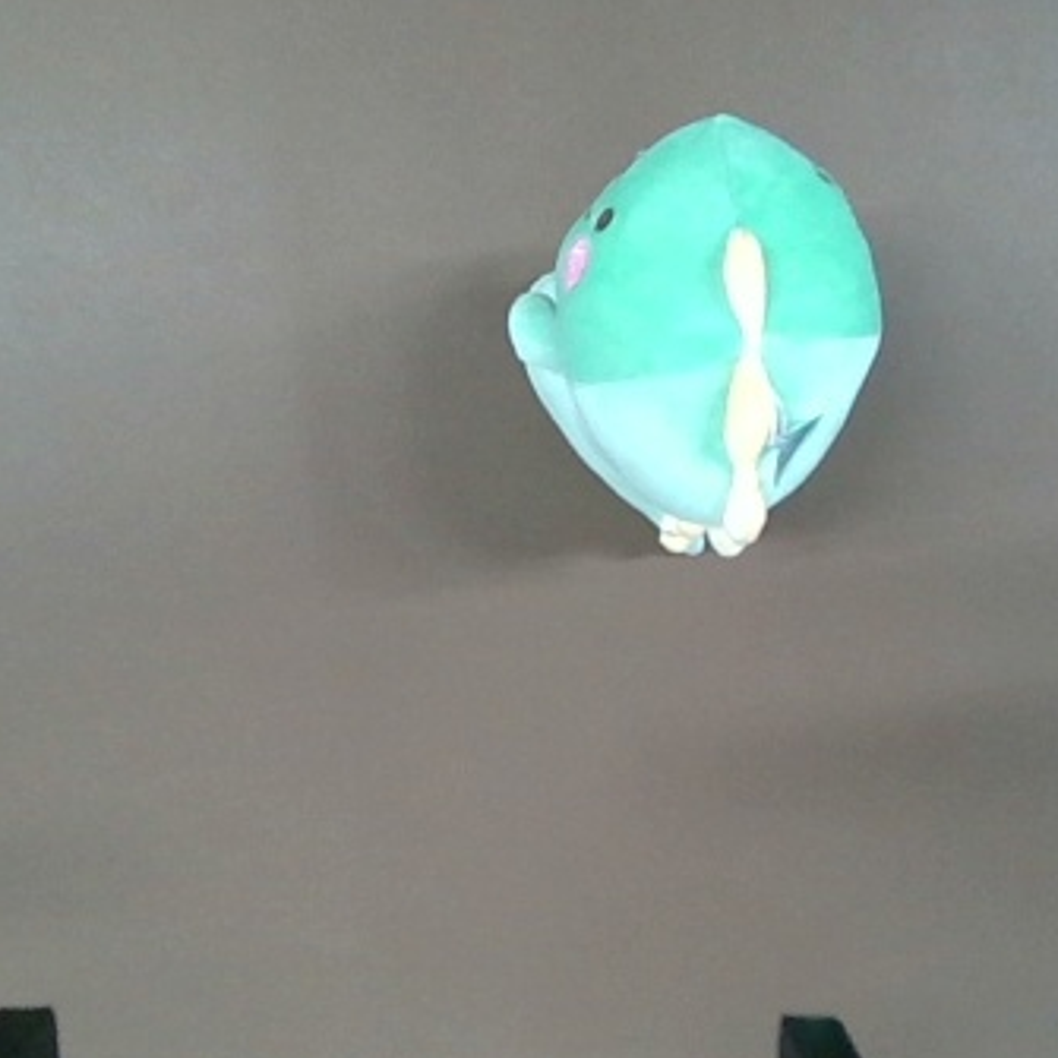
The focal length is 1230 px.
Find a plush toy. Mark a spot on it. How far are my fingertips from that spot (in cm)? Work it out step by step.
Where the fingertips would meet: at (429, 1046), depth ≈ 16.4 cm
Plush toy: at (696, 342), depth ≈ 36.4 cm
Ahead = object depth - fingertip depth = 36.4 - 16.4 = 20.0 cm
Right of the fingertips ≈ 6.6 cm
Down from the fingertips ≈ -13.7 cm
Distance = √(ahead² + right² + down²) = √(20.0² + 6.6² + (-13.7)²) = 25.1 cm
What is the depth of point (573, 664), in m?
0.569
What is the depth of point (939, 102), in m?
0.518
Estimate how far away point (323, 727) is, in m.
0.576
